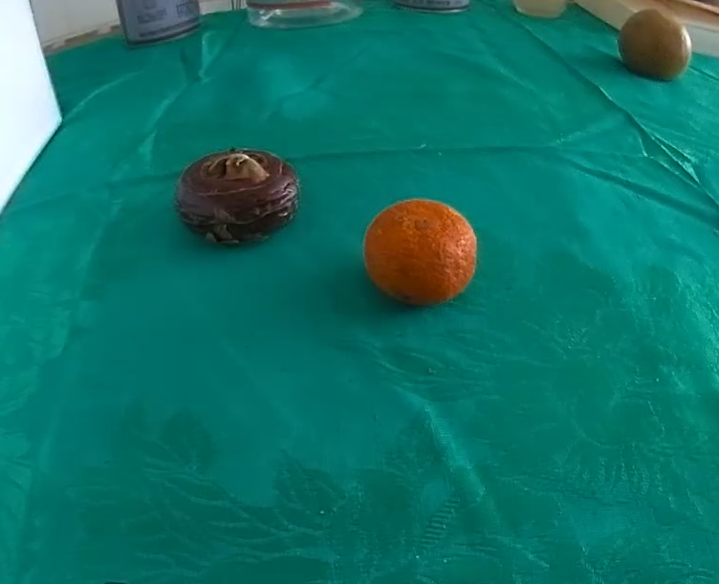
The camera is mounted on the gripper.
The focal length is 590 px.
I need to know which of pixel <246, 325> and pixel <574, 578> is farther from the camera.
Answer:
Pixel <246, 325>.
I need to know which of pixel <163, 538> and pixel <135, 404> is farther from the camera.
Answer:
Pixel <135, 404>.
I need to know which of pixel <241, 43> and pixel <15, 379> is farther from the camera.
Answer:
Pixel <241, 43>.
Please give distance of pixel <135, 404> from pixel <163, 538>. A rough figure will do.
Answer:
41 mm.
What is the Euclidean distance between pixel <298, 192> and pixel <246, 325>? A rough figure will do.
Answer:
56 mm.
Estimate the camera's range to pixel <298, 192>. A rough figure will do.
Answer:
199 mm.
